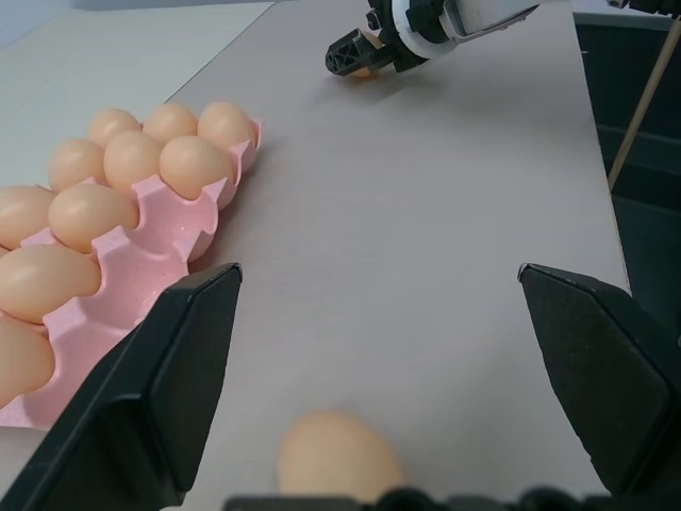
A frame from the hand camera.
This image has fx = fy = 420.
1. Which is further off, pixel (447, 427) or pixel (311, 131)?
Pixel (311, 131).
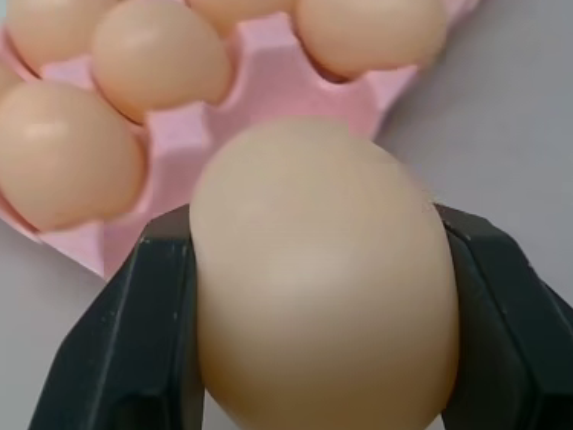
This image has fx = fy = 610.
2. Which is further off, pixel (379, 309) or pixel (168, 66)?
Pixel (168, 66).
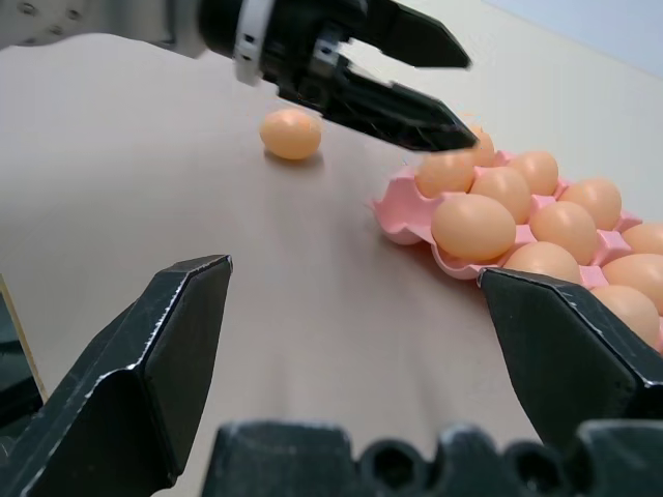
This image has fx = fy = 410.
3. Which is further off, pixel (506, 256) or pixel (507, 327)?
Pixel (506, 256).
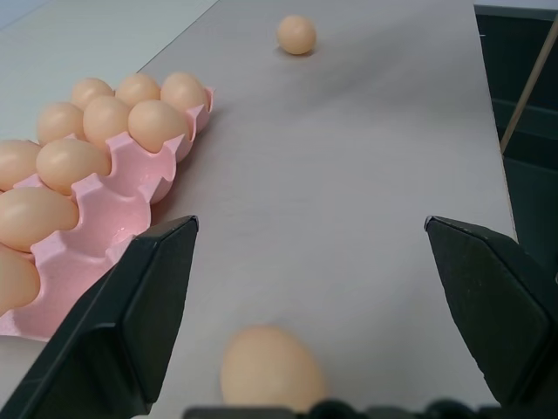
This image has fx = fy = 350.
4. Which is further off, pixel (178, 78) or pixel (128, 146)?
Pixel (178, 78).
